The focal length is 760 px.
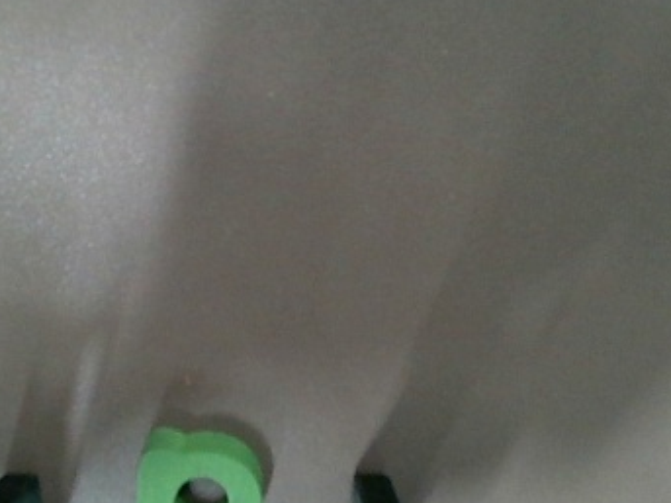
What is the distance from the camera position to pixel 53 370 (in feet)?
0.462

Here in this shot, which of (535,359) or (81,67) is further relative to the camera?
(535,359)

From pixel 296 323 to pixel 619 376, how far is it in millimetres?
64

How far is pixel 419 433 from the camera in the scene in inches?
6.02

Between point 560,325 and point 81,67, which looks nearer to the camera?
point 81,67

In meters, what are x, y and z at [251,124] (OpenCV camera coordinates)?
(-0.015, -0.023, 0.133)

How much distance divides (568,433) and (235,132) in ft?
0.290

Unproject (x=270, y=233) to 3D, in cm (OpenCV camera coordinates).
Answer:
(-1.2, -0.3, 13.9)

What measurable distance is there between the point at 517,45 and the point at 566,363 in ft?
0.201

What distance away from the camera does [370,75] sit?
0.134 meters

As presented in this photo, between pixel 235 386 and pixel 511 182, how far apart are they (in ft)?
0.210

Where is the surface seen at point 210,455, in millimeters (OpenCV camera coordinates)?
(-23, 38, 140)

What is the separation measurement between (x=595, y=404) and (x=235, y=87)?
93mm

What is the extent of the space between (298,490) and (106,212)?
6.7 centimetres

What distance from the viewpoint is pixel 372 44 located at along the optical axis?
132mm

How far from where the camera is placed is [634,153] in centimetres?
14.3

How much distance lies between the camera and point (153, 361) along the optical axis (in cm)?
14.3

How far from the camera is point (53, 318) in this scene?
0.138 meters

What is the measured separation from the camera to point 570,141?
141 millimetres

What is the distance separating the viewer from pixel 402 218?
0.463ft
